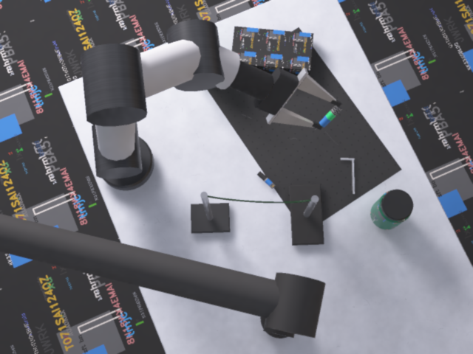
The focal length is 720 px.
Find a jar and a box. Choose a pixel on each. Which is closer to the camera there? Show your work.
Jar: at (392, 209), depth ≈ 137.7 cm
Box: at (273, 49), depth ≈ 153.4 cm
Compare the depths: 137.7 < 153.4
Closer: jar
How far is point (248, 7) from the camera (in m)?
2.347
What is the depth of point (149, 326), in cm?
213.2
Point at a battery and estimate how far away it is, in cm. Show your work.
Position in the image: (330, 116)
Edge pixels: (321, 125), (339, 106)
Apparent span = √((339 − 321)² + (125 − 106)²) = 26 px
Physical span ≈ 5.1 cm
Depth = focal length × physical span ÷ apparent span = 720 × 5.1 ÷ 26 = 141.2 cm
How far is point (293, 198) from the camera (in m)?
1.488
